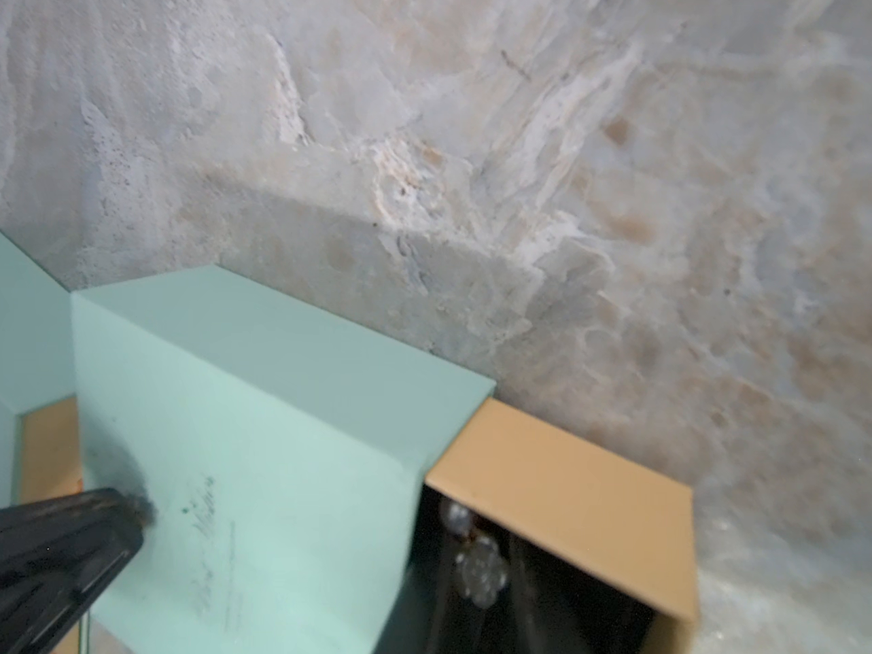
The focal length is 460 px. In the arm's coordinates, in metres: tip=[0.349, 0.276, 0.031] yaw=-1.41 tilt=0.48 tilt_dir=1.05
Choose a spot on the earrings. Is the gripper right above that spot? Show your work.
Earrings: at (479, 568)
Going straight down, the gripper lands at: (489, 543)
Error right in the picture ≈ 0.001 m
Error up in the picture ≈ 0.000 m
Picture right, in the arm's axes = (cos(yaw), sin(yaw)) = (cos(-1.41), sin(-1.41)) = (0.160, -0.987)
Picture up, in the arm's axes = (-sin(yaw), cos(yaw)) = (0.987, 0.160)
Move = error right · picture right + error up · picture up = 0.001 · (0.160, -0.987) + 0.000 · (0.987, 0.160) = (0.000, -0.001) m
Goal = tip + move = (0.349, 0.276) + (0.000, -0.001) = (0.349, 0.275) m
Length of the move = √(0.000² + (-0.001)²) = 0.001 m
Lined up (within 0.02 m)? 0.001 < 0.02, so yes
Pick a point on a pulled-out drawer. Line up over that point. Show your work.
Pulled-out drawer: at (567, 480)
Going straight down, the gripper lands at: (489, 543)
Error right in the picture ≈ 0.016 m
Error up in the picture ≈ 0.019 m
Picture right, in the arm's axes = (cos(yaw), sin(yaw)) = (cos(-1.41), sin(-1.41)) = (0.160, -0.987)
Picture up, in the arm's axes = (-sin(yaw), cos(yaw)) = (0.987, 0.160)
Move = error right · picture right + error up · picture up = 0.016 · (0.160, -0.987) + 0.019 · (0.987, 0.160) = (0.021, -0.013) m
Goal = tip + move = (0.349, 0.276) + (0.021, -0.013) = (0.370, 0.263) m
Length of the move = √(0.021² + (-0.013)²) = 0.025 m
Lined up already (within 0.02 m)? 0.025 ≥ 0.02, so no
